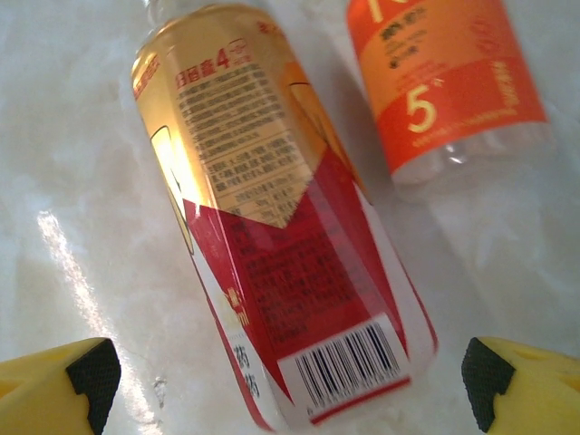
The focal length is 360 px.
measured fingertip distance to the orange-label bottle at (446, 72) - 10 centimeters
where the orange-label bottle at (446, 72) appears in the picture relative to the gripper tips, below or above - above
